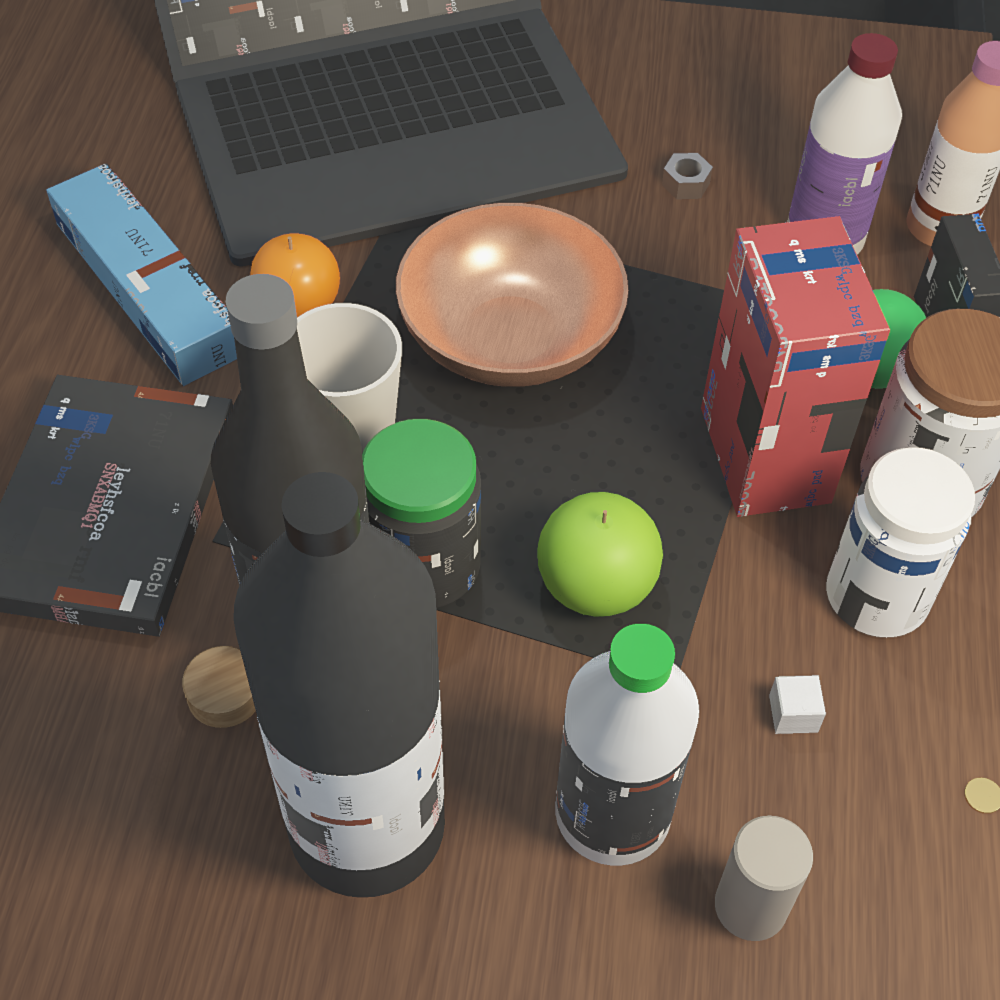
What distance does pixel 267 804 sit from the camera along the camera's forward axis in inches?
33.28

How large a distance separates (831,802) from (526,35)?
0.687 metres

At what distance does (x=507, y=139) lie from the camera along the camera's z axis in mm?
1152

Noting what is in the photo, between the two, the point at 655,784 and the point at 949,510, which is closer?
the point at 655,784

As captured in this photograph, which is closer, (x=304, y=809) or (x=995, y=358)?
(x=304, y=809)

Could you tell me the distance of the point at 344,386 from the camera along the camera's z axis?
970 millimetres

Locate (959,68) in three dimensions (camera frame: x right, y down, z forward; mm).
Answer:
(377, -354, 1227)

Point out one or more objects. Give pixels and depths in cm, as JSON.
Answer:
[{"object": "jar", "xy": [428, 499], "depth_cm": 83.5}, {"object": "bowl", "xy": [511, 293], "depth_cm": 106.7}]

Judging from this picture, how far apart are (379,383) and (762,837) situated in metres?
0.340

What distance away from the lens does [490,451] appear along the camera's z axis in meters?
0.990

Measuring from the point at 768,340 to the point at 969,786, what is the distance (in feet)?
0.918

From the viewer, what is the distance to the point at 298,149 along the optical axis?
3.741ft

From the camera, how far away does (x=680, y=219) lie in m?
1.121

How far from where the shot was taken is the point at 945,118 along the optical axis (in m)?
1.032

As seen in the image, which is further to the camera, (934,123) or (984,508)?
(934,123)

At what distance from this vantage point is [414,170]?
3.708 feet

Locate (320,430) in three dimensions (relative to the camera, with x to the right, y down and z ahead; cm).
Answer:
(-8.7, -3.4, 72.2)

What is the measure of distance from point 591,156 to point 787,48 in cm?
22.4
